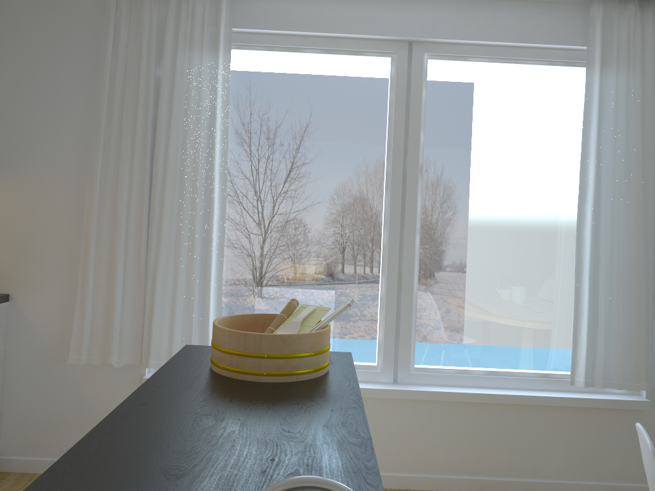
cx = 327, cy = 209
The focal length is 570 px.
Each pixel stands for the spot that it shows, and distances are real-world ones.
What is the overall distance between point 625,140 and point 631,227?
1.52ft

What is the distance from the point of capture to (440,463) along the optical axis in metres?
3.07

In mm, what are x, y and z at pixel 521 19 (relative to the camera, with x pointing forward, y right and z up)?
(3137, 1076, 1055)

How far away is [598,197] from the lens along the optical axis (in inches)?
121

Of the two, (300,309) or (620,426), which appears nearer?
(300,309)

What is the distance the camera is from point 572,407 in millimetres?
3089

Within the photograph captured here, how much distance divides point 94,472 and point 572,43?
10.2 feet

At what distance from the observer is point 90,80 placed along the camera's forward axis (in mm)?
3102

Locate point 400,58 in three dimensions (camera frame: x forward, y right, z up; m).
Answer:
(3.18, 0.41, 0.85)

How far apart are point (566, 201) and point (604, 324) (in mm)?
700

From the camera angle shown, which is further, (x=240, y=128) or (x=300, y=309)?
(x=240, y=128)

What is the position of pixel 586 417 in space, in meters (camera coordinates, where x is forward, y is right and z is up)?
(3.09, 1.41, -1.13)

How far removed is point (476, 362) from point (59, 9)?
3.03 m

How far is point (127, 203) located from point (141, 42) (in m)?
0.87

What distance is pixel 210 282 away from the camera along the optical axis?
2993mm

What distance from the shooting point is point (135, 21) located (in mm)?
3056

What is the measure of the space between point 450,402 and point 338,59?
6.58 ft

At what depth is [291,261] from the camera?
3.18 meters

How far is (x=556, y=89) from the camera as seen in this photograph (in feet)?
10.6

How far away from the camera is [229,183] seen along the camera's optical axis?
319cm

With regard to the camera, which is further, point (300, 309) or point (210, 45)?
point (210, 45)
